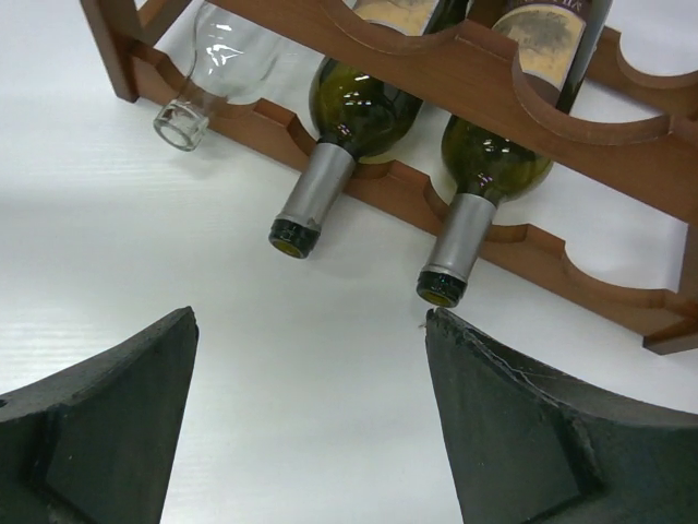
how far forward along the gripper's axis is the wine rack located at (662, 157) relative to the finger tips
Approx. 3.2 in.
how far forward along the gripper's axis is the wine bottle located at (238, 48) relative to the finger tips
Approx. 9.3 in.
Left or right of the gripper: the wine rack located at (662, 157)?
Right.
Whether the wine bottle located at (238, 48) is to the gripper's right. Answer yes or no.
No.
